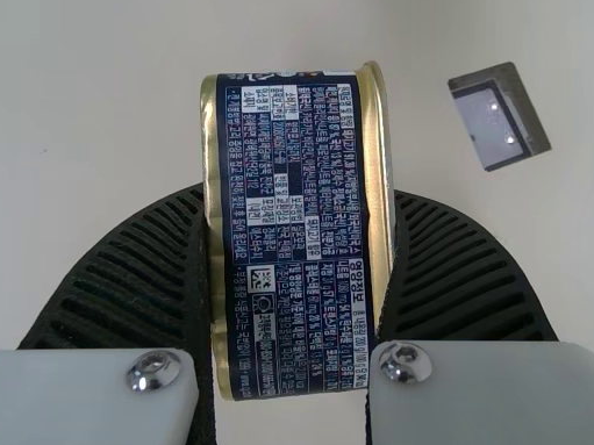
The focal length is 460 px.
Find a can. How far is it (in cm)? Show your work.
Pixel: (299, 189)
Edge pixels: (291, 71), (309, 393)
Apparent size = √((309 − 291)² + (393 − 71)²) = 323 px
Actual size ≈ 8.0 cm
Depth = focal length × actual size / apparent size = 460 × 8.0 / 323 = 11.4 cm
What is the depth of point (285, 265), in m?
0.110
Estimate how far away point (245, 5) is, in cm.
26.1
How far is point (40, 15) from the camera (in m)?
0.236
